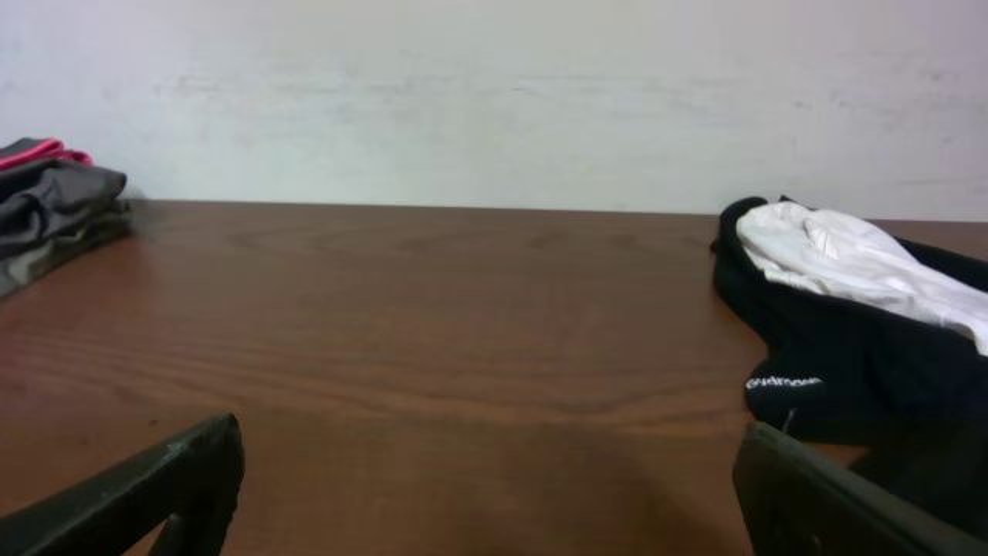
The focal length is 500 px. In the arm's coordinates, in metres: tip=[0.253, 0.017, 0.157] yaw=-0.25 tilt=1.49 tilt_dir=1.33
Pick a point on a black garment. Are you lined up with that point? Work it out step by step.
Black garment: pixel (897, 369)
Where the gripper would land if lowered straight down: below the picture
Gap right in the picture ≈ 0.250 m
Gap up in the picture ≈ 0.182 m
Picture right, in the arm's axes = (cos(yaw), sin(yaw)) = (cos(-0.25), sin(-0.25)) = (0.969, -0.247)
Picture up, in the arm's axes = (-sin(yaw), cos(yaw)) = (0.247, 0.969)
Move = gap right * picture right + gap up * picture up = 0.250 * (0.969, -0.247) + 0.182 * (0.247, 0.969) = (0.287, 0.115) m
Goal = tip + move = (0.253, 0.017) + (0.287, 0.115) = (0.540, 0.132) m
Length of the move = sqrt(0.287^2 + 0.115^2) = 0.309 m
Lined up (within 0.02 m)? 0.309 >= 0.02, so no
